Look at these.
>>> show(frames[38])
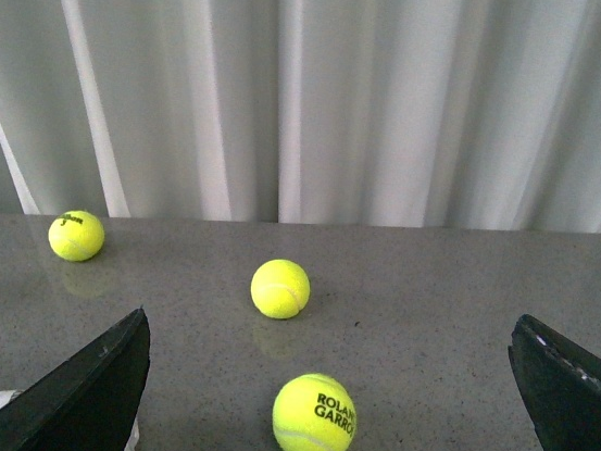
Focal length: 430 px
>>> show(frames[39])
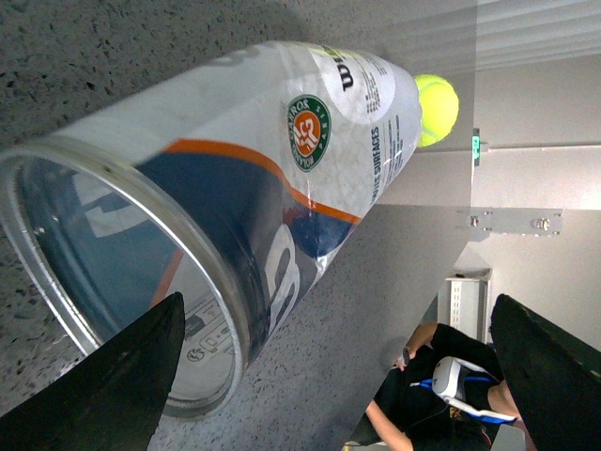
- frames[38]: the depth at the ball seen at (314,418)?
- 33.0 cm
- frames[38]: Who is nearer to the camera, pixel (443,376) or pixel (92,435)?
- pixel (92,435)
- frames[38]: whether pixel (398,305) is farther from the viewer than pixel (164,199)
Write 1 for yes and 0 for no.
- 0
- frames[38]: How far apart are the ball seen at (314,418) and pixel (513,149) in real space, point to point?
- 50.4 cm
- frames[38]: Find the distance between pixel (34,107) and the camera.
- 62.9 cm
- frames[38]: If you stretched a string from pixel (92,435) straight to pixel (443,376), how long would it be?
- 42.3 cm
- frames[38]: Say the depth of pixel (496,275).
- 59.9 cm
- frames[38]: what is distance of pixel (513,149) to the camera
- 64.0 cm
